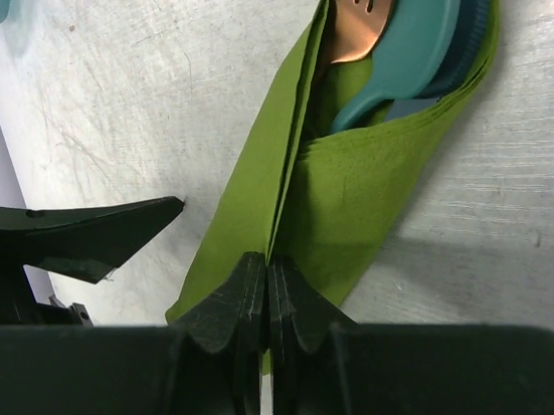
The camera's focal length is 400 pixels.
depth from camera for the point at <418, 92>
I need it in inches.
4.3 in
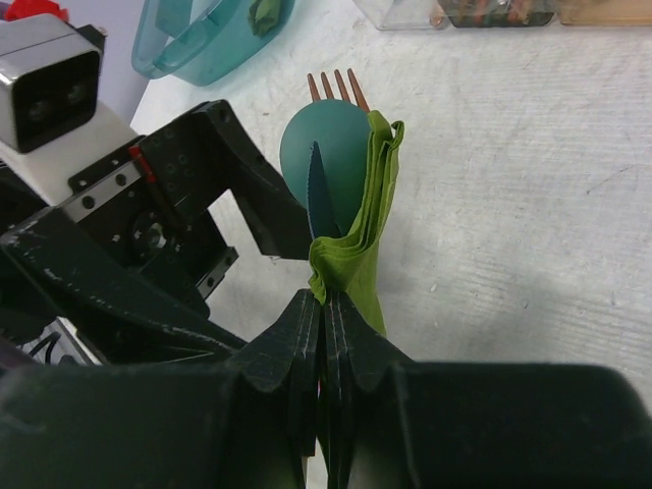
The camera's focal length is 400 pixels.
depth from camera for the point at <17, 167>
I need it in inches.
6.6 in
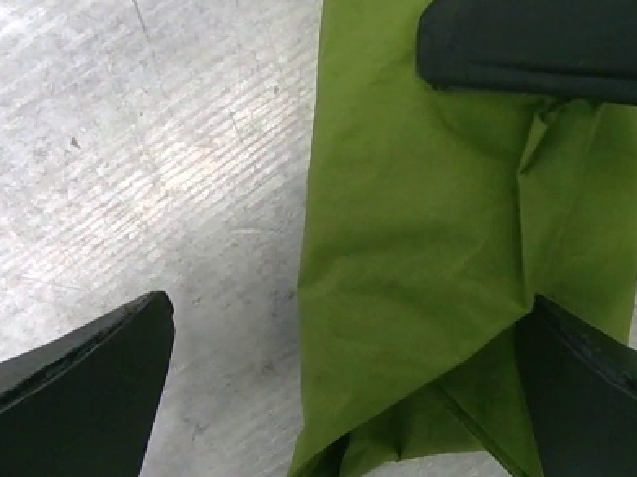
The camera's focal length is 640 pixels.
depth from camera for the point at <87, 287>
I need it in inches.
6.6 in
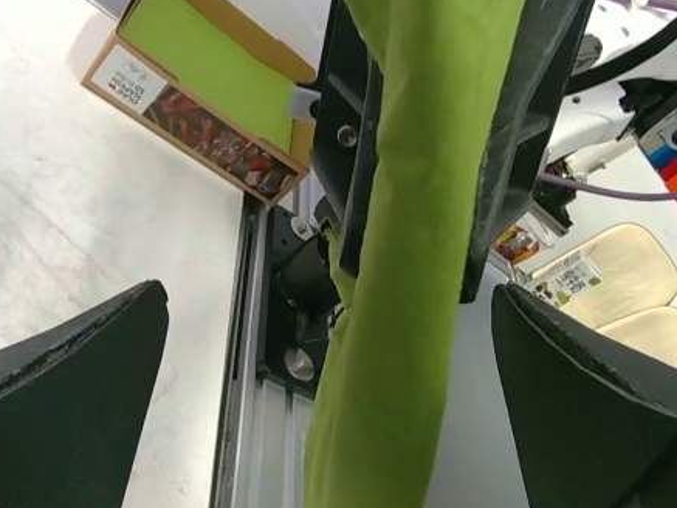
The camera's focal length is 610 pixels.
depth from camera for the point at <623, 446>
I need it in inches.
3.0 in
